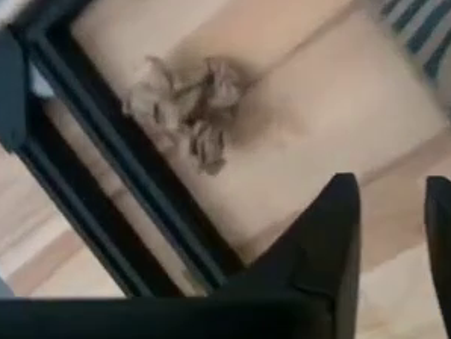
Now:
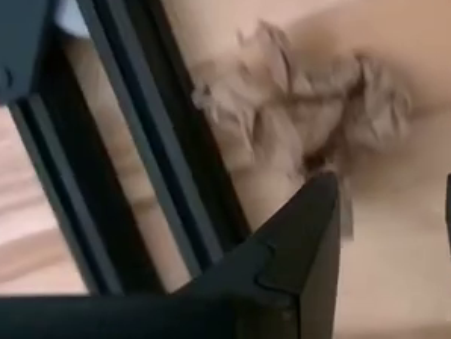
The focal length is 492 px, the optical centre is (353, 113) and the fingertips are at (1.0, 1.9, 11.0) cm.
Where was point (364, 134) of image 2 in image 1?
[221, 102]
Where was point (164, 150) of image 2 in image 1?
[119, 153]
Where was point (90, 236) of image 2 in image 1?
[93, 227]
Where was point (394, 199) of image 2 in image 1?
[258, 137]
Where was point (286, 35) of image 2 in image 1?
[163, 60]
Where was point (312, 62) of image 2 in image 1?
[187, 71]
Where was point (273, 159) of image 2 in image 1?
[172, 130]
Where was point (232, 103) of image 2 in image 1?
[144, 106]
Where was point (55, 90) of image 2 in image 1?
[42, 135]
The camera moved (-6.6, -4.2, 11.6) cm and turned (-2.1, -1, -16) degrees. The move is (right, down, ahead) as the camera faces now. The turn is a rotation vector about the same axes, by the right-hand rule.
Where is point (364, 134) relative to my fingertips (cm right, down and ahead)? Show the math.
Same point in image 1: (221, 102)
Lens distortion: small
Without the rotation = (221, 102) rotated by (2.1, 1, 16) degrees = (240, 50)
Disparity in x = 240 − 364 = -124 px
Pixels from centre = 240 − 353 = -113 px
Depth = (focal length × move right − pixels from centre × move ahead) ÷ disparity = (492 × (-6.6) − (-113) × 11.6) ÷ (-124) = (-3247.2 − (-1310.8)) ÷ (-124) = -1936.4 ÷ (-124) = 15.6 cm
Right of the camera = (x − centre x) × depth ÷ focal length = (364 − 353) × 15.6 ÷ 492 = 0.3 cm
Down from the camera = (y − centre y) × depth ÷ focal length = (134 − 113) × 15.6 ÷ 492 = 0.7 cm
From the fingertips = (right, down, depth) − fingertips = (0.3, 0.7, 15.6) − (1.0, 1.9, 11.0) = (-0.7, -1.2, 4.6) cm
Between the fingers? no
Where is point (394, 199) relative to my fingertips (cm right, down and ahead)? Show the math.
Same point in image 1: (258, 137)
Lens distortion: small
Without the rotation = (258, 137) rotated by (2.1, 1, 16) degrees = (266, 93)
Disparity in x = 266 − 394 = -128 px
Pixels from centre = 266 − 353 = -87 px
Depth = (focal length × move right − pixels from centre × move ahead) ÷ disparity = (492 × (-6.6) − (-87) × 11.6) ÷ (-128) = (-3247.2 − (-1009.2)) ÷ (-128) = -2238 ÷ (-128) = 17.5 cm
Right of the camera = (x − centre x) × depth ÷ focal length = (394 − 353) × 17.5 ÷ 492 = 1.5 cm
Down from the camera = (y − centre y) × depth ÷ focal length = (199 − 113) × 17.5 ÷ 492 = 3.1 cm
From the fingertips = (right, down, depth) − fingertips = (1.5, 3.1, 17.5) − (1.0, 1.9, 11.0) = (0.5, 1.2, 6.5) cm
Between the fingers? no
